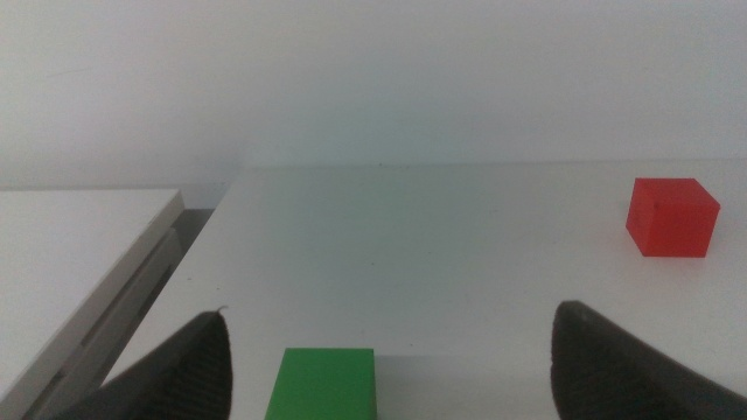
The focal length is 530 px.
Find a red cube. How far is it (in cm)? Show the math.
Pixel: (672, 211)
Opposite edges: (672, 256), (673, 178)
Apparent size = sqrt((673 - 672)**2 + (256 - 178)**2) = 78 px
Actual size ~ 6.8 cm
Depth = focal length * actual size / apparent size = 530 * 6.8 / 78 = 46.2 cm
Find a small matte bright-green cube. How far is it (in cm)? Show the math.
Pixel: (325, 383)
Opposite edges: (276, 384), (374, 384)
Apparent size = 374 - 276 = 98 px
Actual size ~ 5.1 cm
Depth = focal length * actual size / apparent size = 530 * 5.1 / 98 = 27.6 cm
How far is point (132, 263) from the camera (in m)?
0.489
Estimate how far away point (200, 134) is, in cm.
64.1
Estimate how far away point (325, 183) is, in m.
0.615
